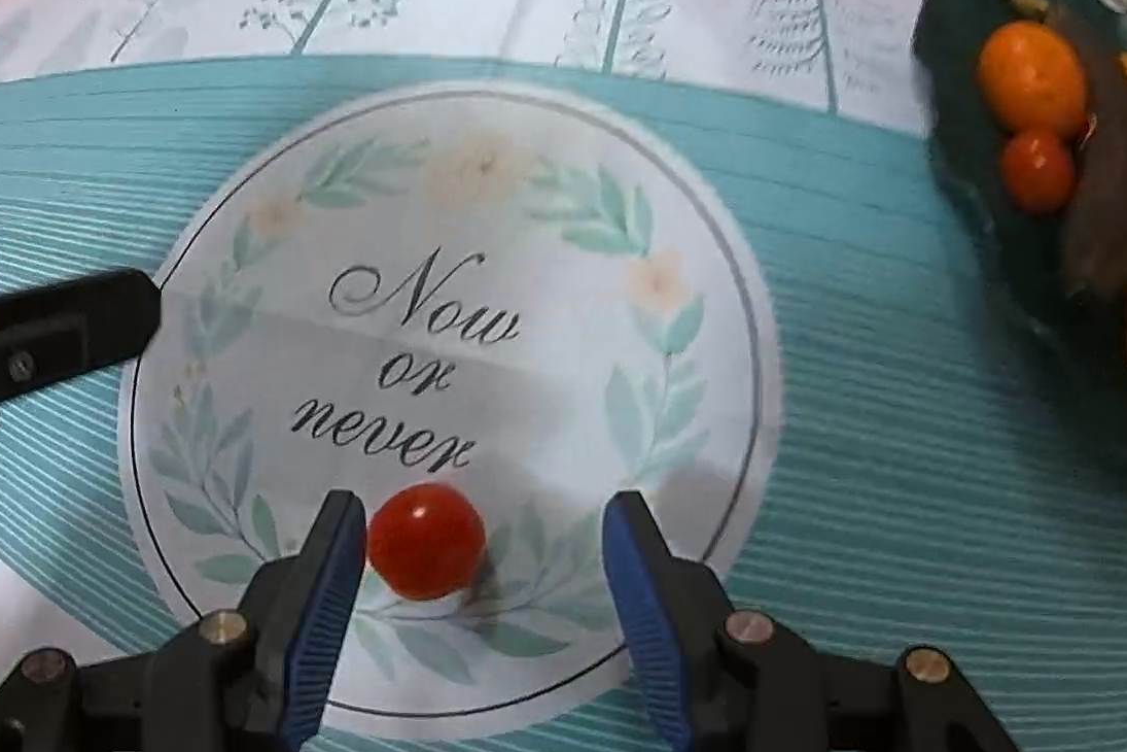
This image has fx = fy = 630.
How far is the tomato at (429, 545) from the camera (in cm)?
14.5
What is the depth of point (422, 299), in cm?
17.8
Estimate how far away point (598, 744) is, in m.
0.127
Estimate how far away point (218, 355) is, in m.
0.184
